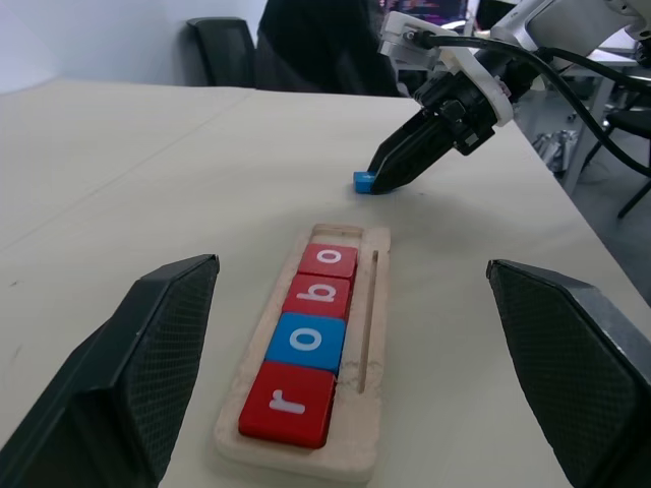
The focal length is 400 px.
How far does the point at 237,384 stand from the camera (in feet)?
0.52

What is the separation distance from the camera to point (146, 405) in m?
0.06

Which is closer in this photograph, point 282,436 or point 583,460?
point 583,460

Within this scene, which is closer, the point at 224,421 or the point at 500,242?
the point at 224,421

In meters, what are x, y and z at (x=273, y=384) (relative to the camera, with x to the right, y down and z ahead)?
(-0.019, 0.052, 0.150)

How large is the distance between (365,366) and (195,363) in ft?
0.31

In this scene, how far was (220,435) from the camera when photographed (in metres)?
0.14

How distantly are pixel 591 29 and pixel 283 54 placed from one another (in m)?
0.80

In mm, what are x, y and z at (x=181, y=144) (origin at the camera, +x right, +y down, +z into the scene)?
(-157, -112, 440)

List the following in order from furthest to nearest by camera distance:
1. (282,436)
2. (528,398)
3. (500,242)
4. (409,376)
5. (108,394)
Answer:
(500,242)
(409,376)
(282,436)
(528,398)
(108,394)

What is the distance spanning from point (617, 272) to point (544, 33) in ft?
0.53

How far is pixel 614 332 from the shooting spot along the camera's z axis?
0.06 m

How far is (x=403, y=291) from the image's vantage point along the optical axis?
0.735 ft

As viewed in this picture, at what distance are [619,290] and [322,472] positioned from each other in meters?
0.21

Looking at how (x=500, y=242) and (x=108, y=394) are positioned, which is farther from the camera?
(x=500, y=242)

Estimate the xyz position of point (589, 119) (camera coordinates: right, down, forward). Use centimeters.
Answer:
(19.0, -9.2, 28.4)

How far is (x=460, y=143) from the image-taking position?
0.29 meters

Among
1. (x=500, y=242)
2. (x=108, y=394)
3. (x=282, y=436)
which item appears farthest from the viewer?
(x=500, y=242)

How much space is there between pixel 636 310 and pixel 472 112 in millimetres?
155

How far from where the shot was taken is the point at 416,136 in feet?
0.96

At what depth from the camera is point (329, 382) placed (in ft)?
0.50

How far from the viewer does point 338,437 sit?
0.452 feet

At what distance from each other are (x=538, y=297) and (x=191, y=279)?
0.07 metres
